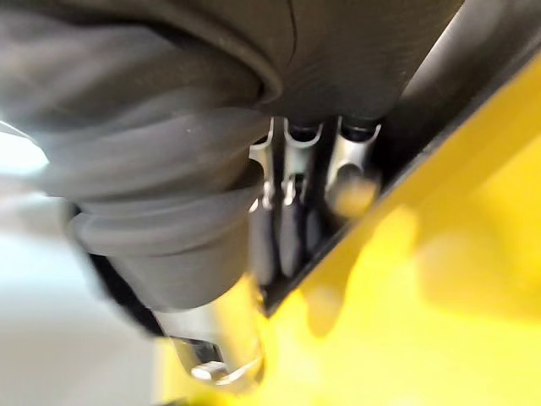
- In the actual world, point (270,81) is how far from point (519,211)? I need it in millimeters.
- Around 105 mm
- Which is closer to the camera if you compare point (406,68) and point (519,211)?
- Point (406,68)
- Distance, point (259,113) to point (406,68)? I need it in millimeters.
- Around 46 mm
